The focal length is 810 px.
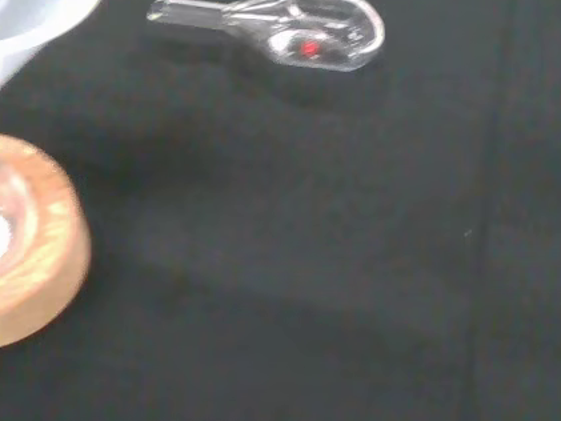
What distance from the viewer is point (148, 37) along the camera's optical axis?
390mm

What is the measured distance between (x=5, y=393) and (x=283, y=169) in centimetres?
14.4

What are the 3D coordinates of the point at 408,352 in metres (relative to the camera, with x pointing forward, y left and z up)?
(0.324, -0.051, -0.057)

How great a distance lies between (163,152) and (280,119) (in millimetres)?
56

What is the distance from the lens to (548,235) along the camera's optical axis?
35.6cm

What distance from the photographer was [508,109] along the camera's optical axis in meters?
0.39

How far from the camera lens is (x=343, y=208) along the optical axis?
1.161 feet

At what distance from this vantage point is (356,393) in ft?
1.03

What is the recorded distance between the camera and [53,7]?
218mm

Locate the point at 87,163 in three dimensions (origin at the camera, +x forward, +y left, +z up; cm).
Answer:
(35.5, 8.2, 2.0)

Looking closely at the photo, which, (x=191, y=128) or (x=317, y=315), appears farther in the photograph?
(x=191, y=128)

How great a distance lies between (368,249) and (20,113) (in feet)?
0.53

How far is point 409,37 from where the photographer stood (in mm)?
404

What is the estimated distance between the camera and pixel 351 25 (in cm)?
40.0

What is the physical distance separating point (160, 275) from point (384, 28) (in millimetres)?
171

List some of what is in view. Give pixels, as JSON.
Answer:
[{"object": "small clear scoop", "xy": [283, 24]}]

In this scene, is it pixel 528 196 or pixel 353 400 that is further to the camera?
pixel 528 196

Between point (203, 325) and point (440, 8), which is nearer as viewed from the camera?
point (203, 325)
